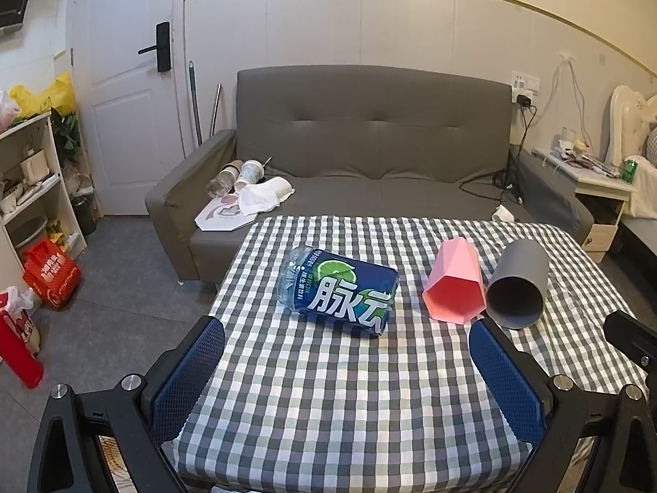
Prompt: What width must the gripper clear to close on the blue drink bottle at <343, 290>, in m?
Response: approximately 0.061 meters

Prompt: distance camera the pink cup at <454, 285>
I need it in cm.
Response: approximately 28.1 centimeters

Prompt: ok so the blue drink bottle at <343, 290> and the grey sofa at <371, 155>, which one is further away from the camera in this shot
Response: the grey sofa

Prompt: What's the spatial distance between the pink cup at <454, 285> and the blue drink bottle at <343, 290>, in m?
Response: approximately 0.112 meters

